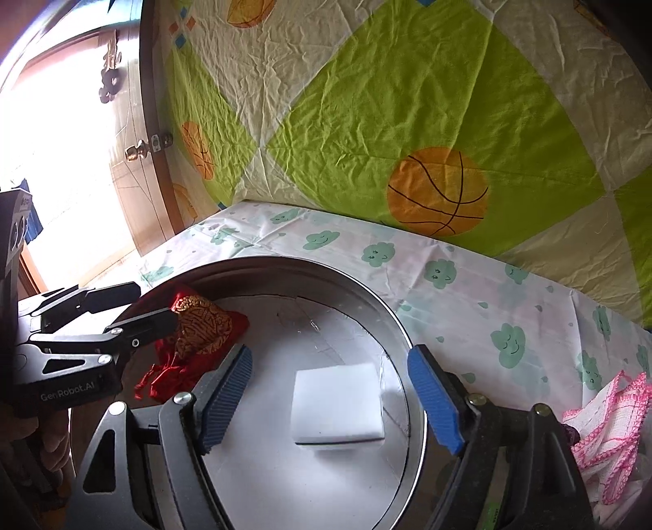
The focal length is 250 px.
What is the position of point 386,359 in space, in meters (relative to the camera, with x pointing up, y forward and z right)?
(-0.063, 0.188, 0.045)

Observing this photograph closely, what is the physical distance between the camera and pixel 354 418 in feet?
0.461

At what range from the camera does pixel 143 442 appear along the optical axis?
0.056m

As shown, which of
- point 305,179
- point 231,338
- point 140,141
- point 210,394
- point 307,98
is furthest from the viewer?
point 140,141

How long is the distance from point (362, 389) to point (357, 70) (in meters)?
0.361

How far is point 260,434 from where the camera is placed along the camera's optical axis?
15.6 cm

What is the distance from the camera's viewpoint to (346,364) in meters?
0.199

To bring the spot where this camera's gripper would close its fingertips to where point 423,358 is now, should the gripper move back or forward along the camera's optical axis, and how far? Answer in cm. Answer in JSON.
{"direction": "back", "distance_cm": 2.7}

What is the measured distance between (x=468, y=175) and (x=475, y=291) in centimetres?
14.7

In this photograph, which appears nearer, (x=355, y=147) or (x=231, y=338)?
(x=231, y=338)

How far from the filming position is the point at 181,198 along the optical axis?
26.99 inches

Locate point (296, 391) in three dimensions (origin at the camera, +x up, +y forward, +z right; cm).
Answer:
(-7.6, 16.0, -2.2)

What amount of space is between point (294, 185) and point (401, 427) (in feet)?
1.366

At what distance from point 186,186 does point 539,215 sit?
0.891 meters

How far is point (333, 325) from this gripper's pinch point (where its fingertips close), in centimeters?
9.9

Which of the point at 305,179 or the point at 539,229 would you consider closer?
the point at 539,229

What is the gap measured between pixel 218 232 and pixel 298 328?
0.983 feet

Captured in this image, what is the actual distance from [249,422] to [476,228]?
0.358m

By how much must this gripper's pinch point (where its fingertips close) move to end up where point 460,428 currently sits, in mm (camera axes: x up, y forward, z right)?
(-11, -67, 42)

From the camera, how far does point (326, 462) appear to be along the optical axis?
0.448 feet

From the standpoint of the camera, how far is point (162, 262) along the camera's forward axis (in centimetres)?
37.2

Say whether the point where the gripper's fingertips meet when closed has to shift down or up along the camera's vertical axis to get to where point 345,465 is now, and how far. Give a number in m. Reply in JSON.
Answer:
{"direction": "down", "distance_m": 0.086}

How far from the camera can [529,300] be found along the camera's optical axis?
0.250 meters

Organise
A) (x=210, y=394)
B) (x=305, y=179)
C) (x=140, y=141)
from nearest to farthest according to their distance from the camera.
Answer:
(x=210, y=394)
(x=305, y=179)
(x=140, y=141)

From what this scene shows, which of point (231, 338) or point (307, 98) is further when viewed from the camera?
point (307, 98)

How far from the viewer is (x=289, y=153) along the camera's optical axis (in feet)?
1.276

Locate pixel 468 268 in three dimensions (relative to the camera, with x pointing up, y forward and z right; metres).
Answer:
(0.017, 0.310, 0.194)
